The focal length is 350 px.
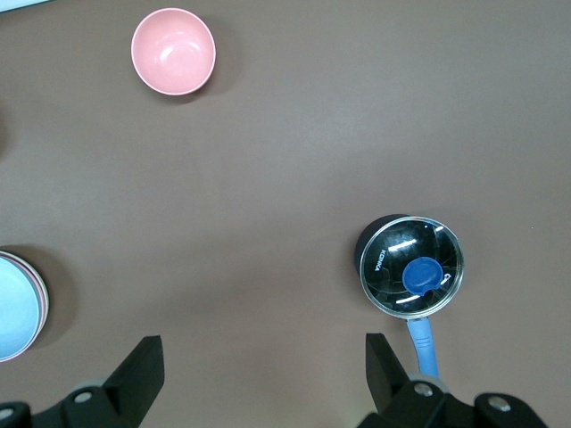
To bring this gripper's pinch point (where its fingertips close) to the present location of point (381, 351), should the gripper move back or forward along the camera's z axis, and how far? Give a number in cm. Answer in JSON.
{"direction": "back", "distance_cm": 3.5}

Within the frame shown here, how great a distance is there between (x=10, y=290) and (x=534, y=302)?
0.97m

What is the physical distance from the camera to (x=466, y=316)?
65.5 cm

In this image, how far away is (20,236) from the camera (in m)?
0.64

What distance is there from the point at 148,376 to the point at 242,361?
0.57 metres

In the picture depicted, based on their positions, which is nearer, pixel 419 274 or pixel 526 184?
pixel 419 274

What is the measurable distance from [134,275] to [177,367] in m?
0.20

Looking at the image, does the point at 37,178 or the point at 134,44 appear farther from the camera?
the point at 37,178

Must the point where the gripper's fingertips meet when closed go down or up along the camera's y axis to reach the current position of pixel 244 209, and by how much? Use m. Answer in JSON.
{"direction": "up", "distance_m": 0.071}

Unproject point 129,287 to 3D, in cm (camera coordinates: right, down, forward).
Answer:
(-29.7, 13.6, 64.7)

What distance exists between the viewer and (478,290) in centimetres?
65.0

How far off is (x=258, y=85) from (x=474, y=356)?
653mm

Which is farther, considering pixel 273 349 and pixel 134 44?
pixel 273 349

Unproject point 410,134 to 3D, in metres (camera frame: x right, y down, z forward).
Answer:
(0.221, -0.146, 0.619)

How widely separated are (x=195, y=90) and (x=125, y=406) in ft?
1.80

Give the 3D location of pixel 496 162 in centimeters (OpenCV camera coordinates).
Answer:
(38.0, -9.6, 62.3)

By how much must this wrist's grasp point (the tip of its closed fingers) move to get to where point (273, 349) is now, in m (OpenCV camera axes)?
(-0.016, 0.195, 0.492)

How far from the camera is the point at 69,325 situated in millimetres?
651

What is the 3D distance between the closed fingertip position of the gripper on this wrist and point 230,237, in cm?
48.8

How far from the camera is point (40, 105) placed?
61.6 centimetres

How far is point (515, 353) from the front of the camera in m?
0.66

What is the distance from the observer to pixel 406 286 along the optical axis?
553mm

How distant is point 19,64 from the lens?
60.9cm

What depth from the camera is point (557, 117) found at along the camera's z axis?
0.61 metres

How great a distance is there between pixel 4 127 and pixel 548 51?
0.98m
